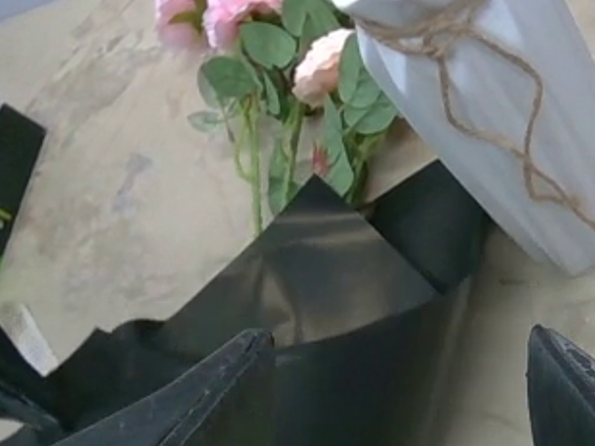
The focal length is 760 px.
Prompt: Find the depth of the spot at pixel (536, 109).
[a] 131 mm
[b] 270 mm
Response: [b]

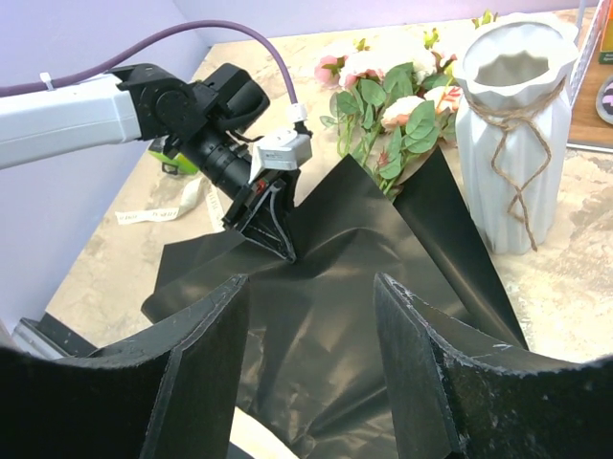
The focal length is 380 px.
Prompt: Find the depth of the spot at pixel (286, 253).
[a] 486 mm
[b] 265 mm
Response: [a]

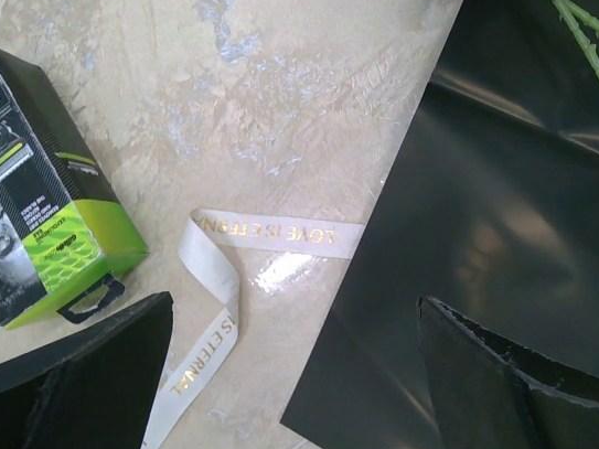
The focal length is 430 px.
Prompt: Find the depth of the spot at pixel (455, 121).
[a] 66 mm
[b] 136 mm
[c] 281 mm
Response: [c]

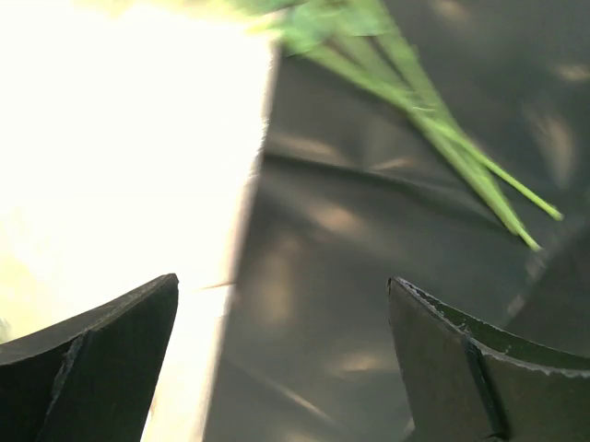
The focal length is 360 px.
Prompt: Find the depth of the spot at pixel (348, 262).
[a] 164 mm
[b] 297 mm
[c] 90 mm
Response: [b]

